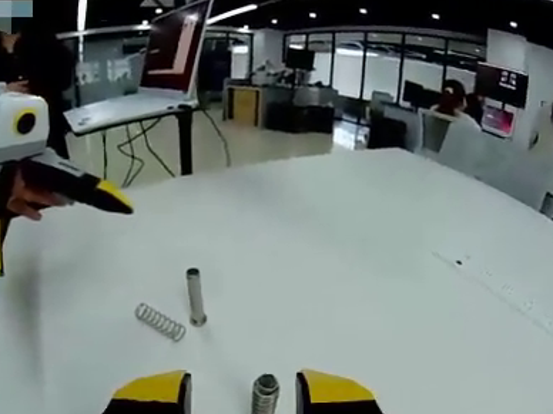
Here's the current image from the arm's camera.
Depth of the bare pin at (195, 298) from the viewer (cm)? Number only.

24.2

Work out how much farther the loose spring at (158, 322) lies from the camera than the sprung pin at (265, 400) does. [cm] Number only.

9.4

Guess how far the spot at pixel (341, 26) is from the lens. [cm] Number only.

503.1

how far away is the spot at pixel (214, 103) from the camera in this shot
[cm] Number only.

516.1

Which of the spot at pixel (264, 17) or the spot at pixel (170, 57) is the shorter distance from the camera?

spot at pixel (170, 57)

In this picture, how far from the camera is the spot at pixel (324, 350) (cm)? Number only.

24.0

